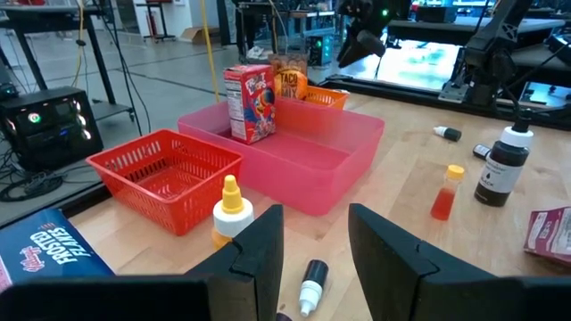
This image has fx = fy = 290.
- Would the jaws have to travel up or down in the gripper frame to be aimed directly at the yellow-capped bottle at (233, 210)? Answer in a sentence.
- You'd move down.
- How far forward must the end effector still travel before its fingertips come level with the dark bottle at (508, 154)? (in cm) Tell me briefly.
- Approximately 20.9 centimetres.
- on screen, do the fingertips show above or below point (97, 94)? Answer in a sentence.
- In the picture, the fingertips are below point (97, 94).
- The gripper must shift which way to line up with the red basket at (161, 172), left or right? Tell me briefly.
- Should be left.
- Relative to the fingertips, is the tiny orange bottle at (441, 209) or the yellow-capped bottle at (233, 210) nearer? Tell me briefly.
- The nearer one: the yellow-capped bottle.
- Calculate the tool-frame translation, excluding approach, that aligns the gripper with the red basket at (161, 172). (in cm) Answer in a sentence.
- The alignment correction needed for the red basket at (161, 172) in gripper coordinates is 18.8 centimetres to the left and 9.5 centimetres down.
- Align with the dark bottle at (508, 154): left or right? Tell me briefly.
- Right!
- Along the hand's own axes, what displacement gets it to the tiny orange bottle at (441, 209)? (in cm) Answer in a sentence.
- Shift 16.5 centimetres to the right, 10.7 centimetres down and 19.5 centimetres forward.
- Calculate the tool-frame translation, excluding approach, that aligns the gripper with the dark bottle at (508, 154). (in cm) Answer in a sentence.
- Aligning the claw with the dark bottle at (508, 154) in the gripper's own frame takes 23.7 centimetres to the right and 4.5 centimetres down.
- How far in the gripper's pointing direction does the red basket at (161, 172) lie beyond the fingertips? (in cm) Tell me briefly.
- About 27.9 centimetres.
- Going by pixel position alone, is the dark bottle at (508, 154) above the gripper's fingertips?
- Yes.
